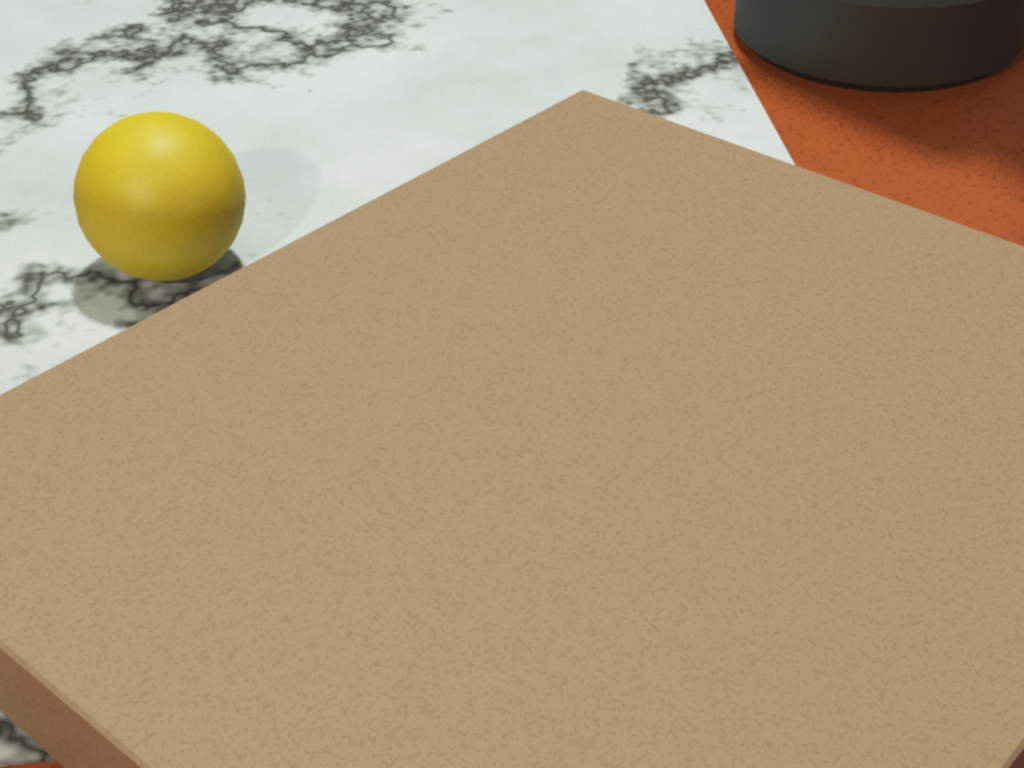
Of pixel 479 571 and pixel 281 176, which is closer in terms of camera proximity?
pixel 479 571

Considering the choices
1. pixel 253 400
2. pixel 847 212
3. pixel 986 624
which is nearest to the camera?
pixel 986 624

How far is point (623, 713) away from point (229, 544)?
0.084m

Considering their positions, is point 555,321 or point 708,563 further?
point 555,321

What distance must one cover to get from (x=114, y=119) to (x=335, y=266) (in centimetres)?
16.1

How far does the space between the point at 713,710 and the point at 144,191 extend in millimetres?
207

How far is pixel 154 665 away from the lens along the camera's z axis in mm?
263

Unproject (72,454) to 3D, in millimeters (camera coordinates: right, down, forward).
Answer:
(-90, 15, 311)

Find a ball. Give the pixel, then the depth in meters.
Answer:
(159, 196), 0.381 meters

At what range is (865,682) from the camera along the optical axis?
10.10 inches

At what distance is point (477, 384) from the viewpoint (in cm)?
32.8

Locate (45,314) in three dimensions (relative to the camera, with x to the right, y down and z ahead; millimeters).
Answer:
(-123, -18, 398)

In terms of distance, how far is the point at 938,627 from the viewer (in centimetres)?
26.7

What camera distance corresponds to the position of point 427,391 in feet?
1.070

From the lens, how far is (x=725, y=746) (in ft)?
0.806

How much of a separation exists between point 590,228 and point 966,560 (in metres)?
0.140

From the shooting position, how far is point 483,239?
0.377 metres

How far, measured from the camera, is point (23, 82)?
20.29 inches
